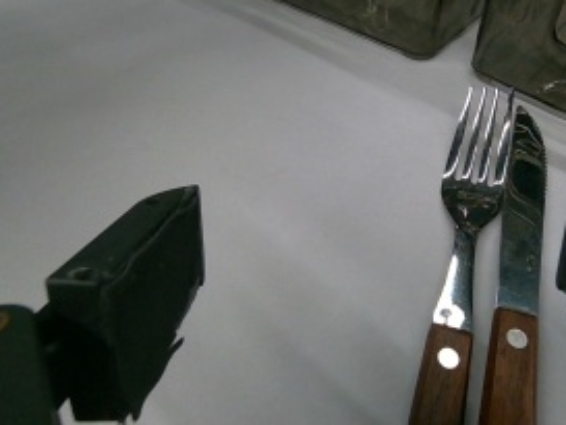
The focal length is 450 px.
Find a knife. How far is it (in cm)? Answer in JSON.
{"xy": [511, 363], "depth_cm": 12.6}
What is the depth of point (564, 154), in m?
0.189
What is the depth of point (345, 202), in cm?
17.8
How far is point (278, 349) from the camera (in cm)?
14.1
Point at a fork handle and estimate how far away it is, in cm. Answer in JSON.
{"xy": [444, 374], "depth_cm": 12.6}
